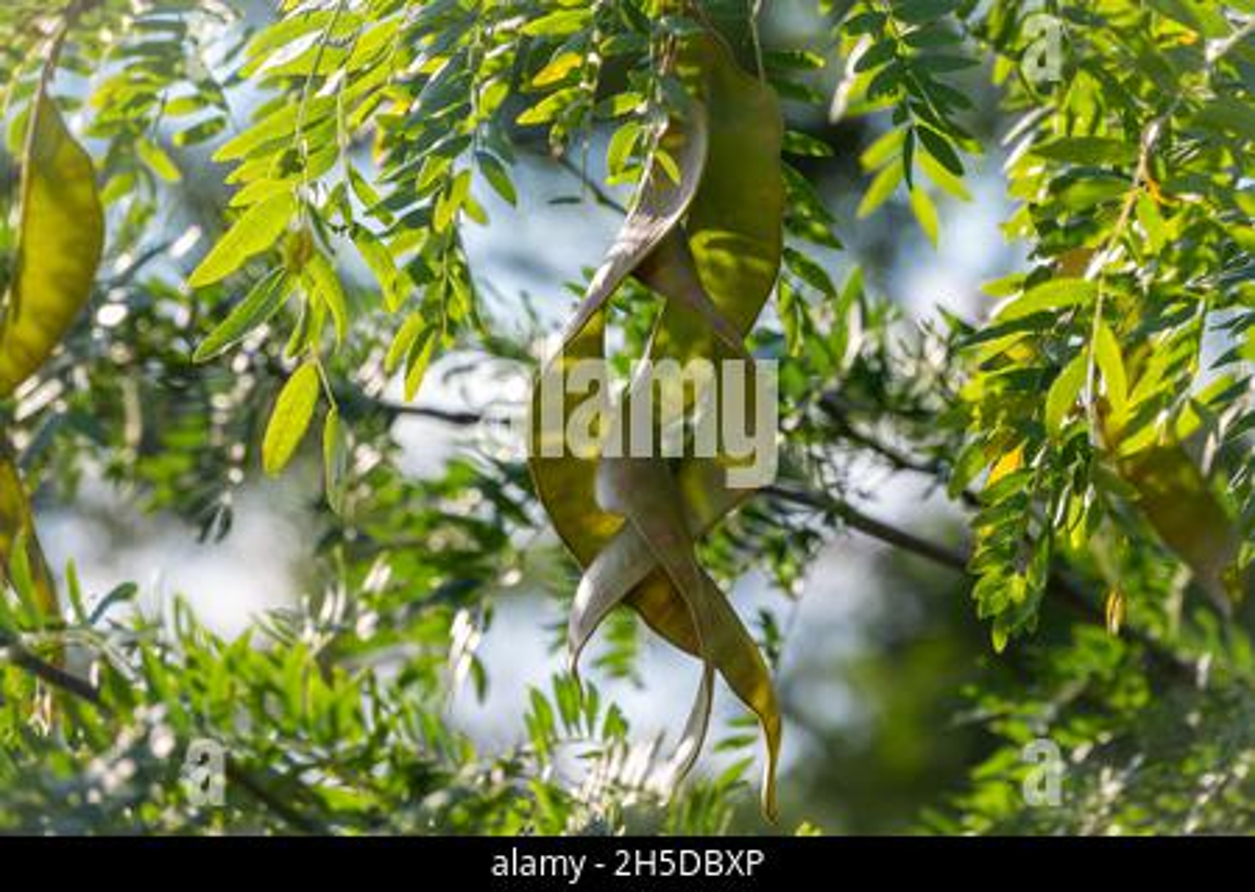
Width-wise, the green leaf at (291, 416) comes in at 0.4 inches.
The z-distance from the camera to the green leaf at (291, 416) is 42.4 inches.
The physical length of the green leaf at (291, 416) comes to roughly 1.4 inches.
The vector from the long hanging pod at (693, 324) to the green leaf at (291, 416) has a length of 5.1 inches.
